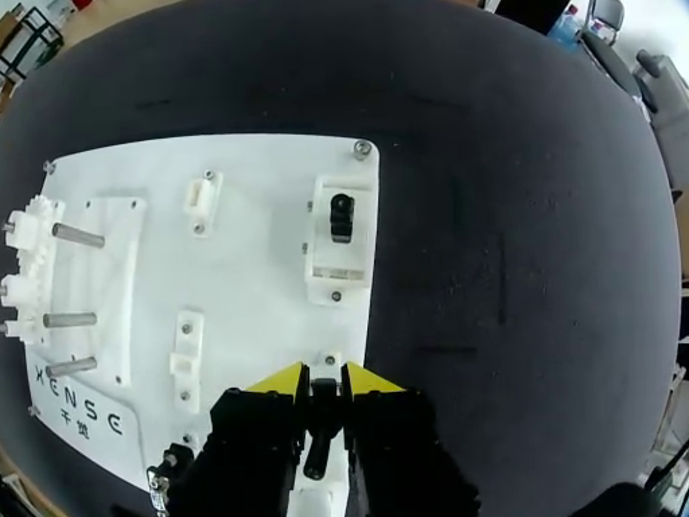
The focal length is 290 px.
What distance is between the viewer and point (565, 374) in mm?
148

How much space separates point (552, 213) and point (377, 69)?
163 millimetres

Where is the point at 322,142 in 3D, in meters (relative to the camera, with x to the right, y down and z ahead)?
(-0.012, -0.066, 0.153)

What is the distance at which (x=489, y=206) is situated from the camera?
6.37 inches

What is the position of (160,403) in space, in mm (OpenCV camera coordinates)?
(-109, 86, 128)

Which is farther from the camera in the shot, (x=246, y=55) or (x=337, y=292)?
(x=246, y=55)

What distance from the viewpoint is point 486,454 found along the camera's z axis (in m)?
0.139

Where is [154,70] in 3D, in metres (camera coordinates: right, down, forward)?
(-0.167, -0.169, 0.169)

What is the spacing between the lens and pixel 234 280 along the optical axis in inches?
5.52

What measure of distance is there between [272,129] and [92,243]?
0.135 metres

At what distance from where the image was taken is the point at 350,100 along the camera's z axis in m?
0.168

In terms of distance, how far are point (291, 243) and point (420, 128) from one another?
11.1 cm

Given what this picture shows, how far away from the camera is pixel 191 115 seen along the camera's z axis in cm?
16.2

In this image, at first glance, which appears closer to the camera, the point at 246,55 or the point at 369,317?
the point at 369,317

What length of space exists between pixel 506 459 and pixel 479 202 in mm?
180

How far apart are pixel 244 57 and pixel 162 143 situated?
9.4cm

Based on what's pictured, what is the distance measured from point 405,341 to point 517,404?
0.096 metres

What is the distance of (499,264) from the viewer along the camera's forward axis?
0.157 meters

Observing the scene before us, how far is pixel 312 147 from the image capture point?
0.152 metres

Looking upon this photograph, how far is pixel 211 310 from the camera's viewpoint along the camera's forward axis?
0.451 ft
